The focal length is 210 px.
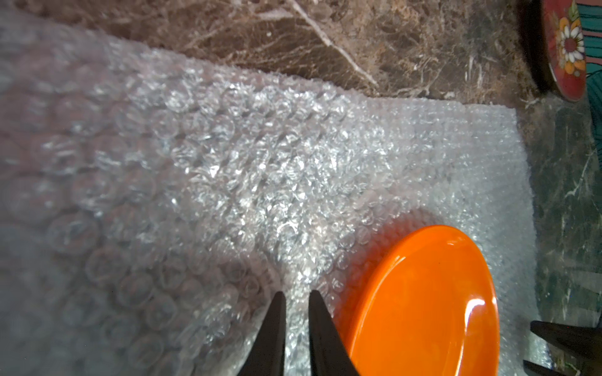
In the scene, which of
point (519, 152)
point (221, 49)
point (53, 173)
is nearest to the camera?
point (53, 173)

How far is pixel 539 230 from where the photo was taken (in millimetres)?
256

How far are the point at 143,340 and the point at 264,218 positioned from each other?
63 mm

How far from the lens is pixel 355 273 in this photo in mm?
129

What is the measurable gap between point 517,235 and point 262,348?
300 mm

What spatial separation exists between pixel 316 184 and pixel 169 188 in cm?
7.1

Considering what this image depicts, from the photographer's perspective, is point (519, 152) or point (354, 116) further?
point (519, 152)

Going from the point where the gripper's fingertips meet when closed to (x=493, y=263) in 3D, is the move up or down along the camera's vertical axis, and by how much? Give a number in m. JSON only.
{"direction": "down", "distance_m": 0.023}

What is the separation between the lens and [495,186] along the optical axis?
21.3 centimetres

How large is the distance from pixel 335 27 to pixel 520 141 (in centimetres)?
26.7

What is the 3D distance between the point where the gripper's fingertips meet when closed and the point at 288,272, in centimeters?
1.6

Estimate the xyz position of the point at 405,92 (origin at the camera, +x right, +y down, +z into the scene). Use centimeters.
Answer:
(8.2, -6.2, 15.8)

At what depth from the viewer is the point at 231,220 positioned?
0.098 metres

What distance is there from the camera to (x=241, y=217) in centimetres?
10.0

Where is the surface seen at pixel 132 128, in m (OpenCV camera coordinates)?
(-0.064, -0.020, 0.083)

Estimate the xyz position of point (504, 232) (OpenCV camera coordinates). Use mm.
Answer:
(214, 49, 216)

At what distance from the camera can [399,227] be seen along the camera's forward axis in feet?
0.483

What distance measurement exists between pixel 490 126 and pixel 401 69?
0.135 m

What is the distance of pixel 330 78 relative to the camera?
0.127 m

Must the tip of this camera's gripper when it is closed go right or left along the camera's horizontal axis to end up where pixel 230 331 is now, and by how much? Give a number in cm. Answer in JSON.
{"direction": "left", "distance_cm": 3.0}

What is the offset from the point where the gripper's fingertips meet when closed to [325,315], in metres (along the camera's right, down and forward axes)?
(0.011, -0.005, -0.018)

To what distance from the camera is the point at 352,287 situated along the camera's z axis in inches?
4.98

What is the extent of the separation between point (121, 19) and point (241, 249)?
0.101 metres

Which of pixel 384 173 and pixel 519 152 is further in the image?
pixel 519 152

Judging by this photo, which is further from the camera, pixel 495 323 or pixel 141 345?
pixel 495 323

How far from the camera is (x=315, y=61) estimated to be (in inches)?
4.84

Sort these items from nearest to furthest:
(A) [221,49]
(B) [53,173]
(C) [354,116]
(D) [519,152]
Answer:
(B) [53,173], (A) [221,49], (C) [354,116], (D) [519,152]
